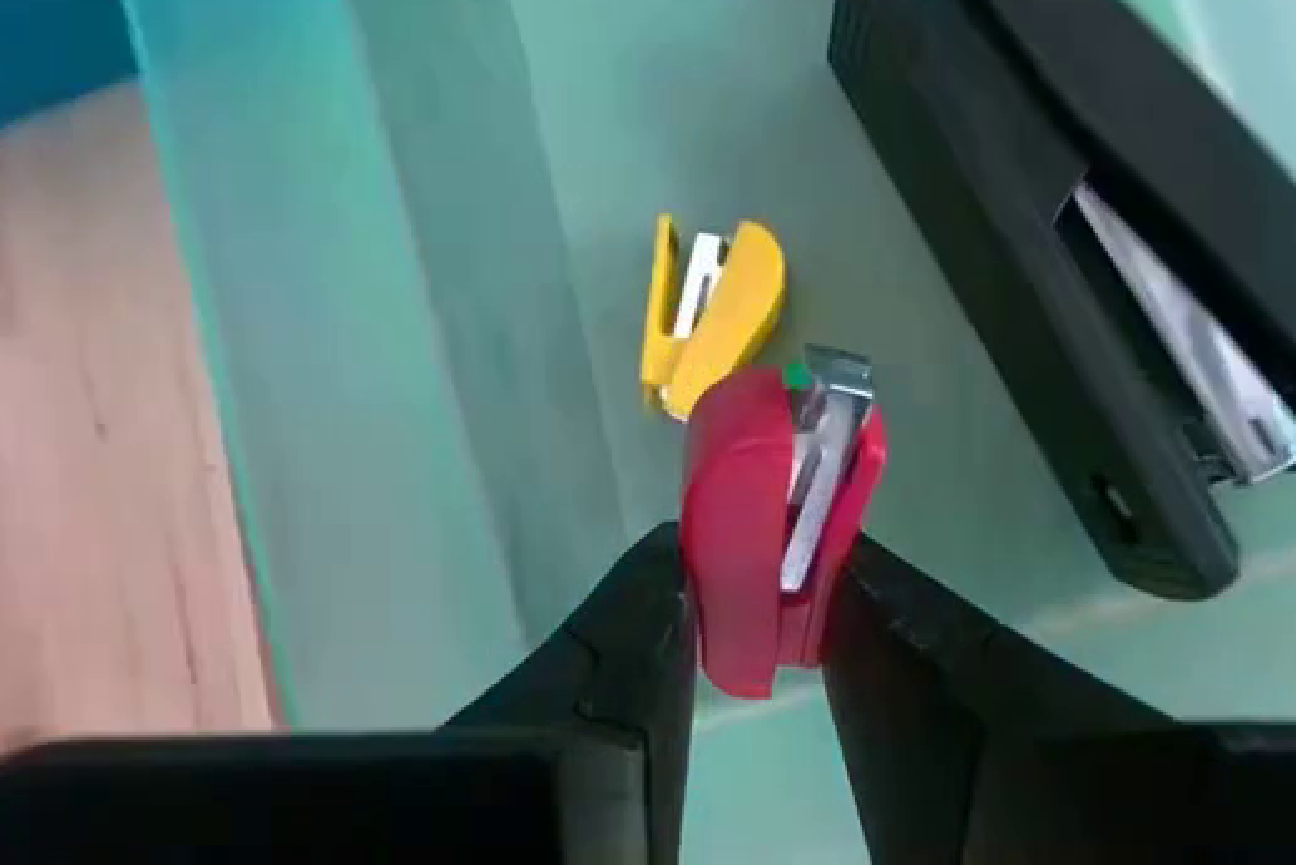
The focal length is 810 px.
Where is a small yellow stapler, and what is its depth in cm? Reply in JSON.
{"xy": [708, 334], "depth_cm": 15.5}
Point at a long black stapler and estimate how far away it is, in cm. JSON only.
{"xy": [1209, 352], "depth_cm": 13.6}
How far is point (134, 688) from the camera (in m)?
0.187
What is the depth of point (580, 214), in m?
0.180
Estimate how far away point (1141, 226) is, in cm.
13.8
